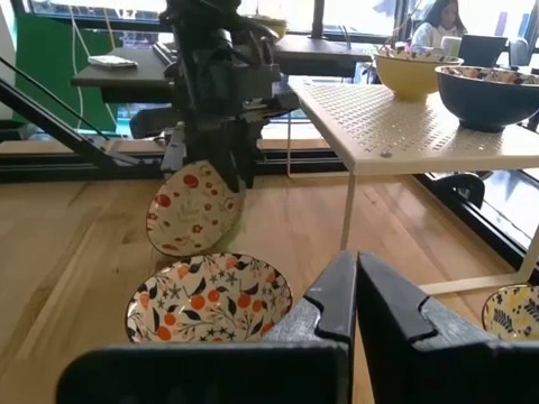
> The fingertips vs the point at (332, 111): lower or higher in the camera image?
Lower
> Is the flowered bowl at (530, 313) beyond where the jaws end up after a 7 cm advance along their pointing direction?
Yes
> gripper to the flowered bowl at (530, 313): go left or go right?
Right
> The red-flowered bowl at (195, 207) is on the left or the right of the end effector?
Left
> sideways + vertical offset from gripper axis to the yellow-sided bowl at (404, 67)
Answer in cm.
9.1 cm to the right, 5.4 cm up
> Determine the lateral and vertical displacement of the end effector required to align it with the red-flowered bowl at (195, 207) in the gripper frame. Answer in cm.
16.0 cm to the left, 9.8 cm down
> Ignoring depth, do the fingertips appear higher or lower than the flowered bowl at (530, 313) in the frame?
Higher
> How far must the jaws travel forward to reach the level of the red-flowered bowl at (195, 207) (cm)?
29.9 cm
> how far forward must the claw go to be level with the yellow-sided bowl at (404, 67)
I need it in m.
0.396 m
